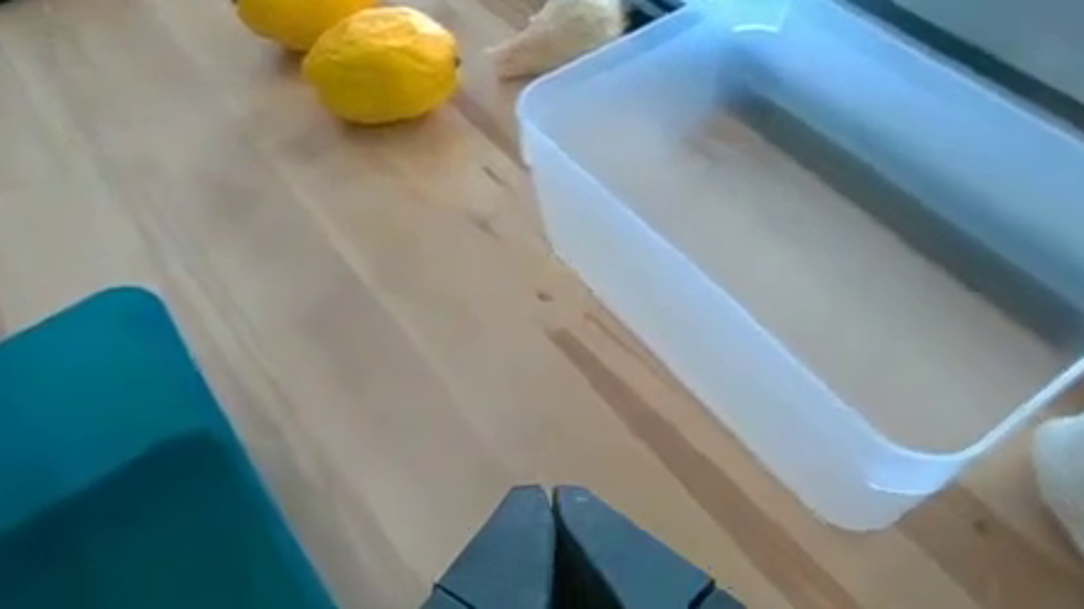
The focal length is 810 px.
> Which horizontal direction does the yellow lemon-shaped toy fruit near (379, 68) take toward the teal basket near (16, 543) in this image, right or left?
left
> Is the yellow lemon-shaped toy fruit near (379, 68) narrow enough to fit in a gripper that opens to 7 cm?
yep
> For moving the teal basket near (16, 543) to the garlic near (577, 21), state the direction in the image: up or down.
up
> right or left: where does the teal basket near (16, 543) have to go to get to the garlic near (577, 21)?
right
